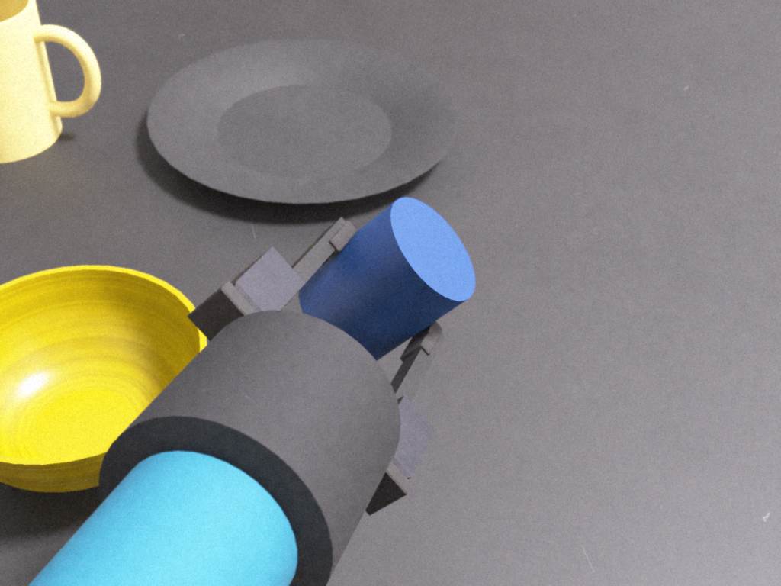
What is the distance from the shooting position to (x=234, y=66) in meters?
0.720

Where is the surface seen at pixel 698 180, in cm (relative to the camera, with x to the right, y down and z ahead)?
(20.9, -7.6, 65.7)

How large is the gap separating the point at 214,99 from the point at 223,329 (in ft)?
1.388

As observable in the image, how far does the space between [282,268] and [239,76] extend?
42.0cm

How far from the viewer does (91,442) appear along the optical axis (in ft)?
1.518

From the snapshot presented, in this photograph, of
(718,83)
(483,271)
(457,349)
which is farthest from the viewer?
(718,83)

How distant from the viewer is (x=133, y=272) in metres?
0.482

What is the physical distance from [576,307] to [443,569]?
193 millimetres

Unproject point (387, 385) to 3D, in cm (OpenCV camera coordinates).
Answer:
(-0.1, 2.8, 29.7)

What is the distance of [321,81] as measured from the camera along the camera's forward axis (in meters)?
0.724

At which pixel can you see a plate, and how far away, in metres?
(303, 120), 0.685 metres

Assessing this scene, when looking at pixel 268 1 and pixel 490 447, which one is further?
pixel 268 1

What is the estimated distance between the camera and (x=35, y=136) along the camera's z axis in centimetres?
64.0

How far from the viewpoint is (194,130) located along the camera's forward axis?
2.165ft

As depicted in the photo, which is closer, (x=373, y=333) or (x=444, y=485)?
(x=373, y=333)

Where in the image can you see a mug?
(33,83)

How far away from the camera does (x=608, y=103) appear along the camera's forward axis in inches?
28.68

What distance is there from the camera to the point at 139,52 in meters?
0.757
